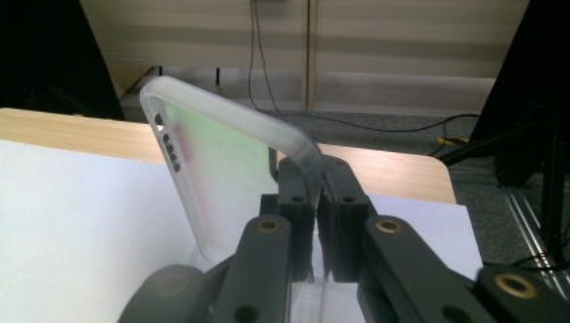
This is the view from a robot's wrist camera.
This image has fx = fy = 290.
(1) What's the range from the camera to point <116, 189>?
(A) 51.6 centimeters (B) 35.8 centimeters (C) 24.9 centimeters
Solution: B
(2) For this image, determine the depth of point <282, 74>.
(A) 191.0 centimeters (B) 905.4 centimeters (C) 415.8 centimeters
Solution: A
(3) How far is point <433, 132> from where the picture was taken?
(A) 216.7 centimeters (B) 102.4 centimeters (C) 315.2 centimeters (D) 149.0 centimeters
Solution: D
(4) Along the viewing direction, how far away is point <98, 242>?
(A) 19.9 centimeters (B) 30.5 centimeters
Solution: B
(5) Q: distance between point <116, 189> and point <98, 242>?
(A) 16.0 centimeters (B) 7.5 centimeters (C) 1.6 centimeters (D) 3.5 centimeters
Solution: B
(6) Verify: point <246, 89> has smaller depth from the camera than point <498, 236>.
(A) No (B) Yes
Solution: A
